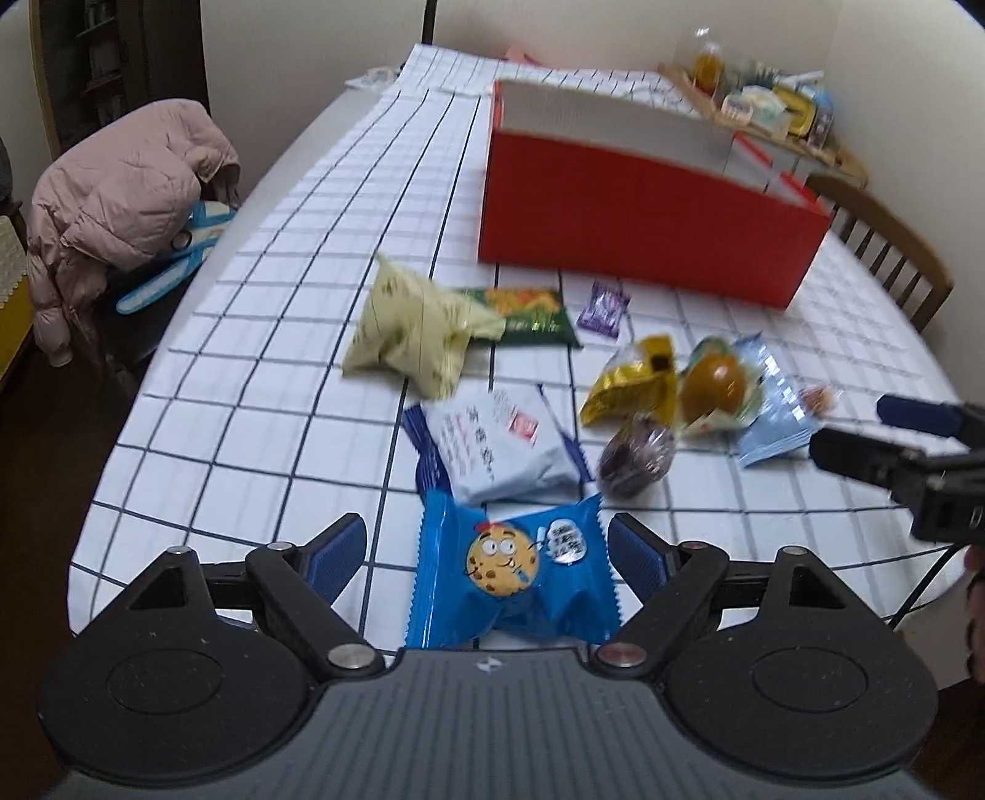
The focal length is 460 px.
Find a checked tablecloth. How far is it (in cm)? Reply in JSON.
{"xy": [258, 382], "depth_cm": 24.4}
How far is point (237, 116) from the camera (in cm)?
97.0
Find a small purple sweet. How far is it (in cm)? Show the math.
Pixel: (604, 307)
Edges: (586, 304), (625, 316)
Size in pixels = √((625 - 586)² + (316 - 304)²) = 41 px
Physical size ≈ 2.8 cm
Distance from the camera = focal length · physical size / size in pixels = 460 · 2.8 / 41 = 31.4 cm
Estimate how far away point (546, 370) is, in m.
0.27
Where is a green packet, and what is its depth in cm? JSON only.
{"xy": [529, 314], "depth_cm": 28.4}
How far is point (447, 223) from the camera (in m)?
0.37
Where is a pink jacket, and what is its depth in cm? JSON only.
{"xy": [124, 204], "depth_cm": 61.9}
